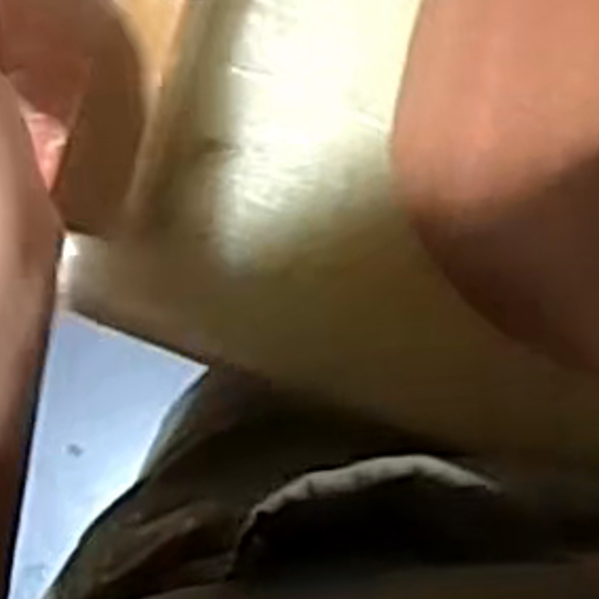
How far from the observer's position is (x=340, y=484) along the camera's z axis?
0.321 m

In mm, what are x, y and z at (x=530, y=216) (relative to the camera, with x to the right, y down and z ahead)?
(85, -31, 497)

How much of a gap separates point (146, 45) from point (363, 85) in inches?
3.88

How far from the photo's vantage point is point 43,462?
1.380 m

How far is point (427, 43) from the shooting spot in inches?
19.38

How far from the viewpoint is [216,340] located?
1.884 feet

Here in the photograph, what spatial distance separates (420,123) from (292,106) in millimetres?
78

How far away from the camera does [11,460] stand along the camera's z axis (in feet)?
1.441

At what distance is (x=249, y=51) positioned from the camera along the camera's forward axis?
556 mm

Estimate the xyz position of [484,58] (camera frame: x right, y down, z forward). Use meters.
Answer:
(0.067, -0.088, 0.489)

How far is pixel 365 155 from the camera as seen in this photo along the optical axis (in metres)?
0.552

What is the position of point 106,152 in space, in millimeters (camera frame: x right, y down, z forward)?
(-71, -54, 496)

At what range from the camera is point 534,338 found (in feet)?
1.657

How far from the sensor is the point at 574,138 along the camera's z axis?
49.2 centimetres

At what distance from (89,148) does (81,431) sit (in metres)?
0.939
